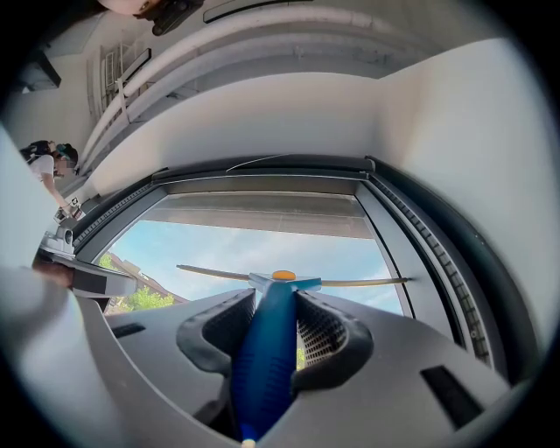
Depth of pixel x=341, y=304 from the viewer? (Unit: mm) 74 mm
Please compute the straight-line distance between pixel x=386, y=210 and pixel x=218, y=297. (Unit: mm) 299 mm
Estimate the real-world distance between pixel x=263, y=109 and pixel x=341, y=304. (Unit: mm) 499 mm
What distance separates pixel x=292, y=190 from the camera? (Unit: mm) 402 mm
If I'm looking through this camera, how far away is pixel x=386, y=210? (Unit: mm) 211 mm
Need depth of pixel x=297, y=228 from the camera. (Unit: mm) 393 mm
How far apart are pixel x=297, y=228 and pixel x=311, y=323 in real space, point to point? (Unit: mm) 321 mm
